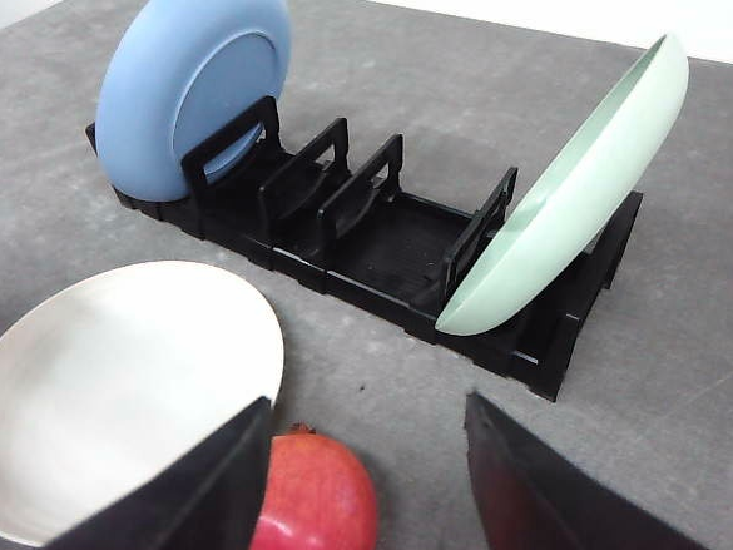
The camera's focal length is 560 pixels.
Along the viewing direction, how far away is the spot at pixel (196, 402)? 36.2 cm
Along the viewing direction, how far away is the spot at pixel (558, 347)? 31.5 cm
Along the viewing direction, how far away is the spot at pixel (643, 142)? 23.9 cm
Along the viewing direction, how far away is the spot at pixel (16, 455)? 34.7 cm
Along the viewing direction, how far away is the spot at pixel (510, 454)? 9.5 cm
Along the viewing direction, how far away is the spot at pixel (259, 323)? 38.2 cm
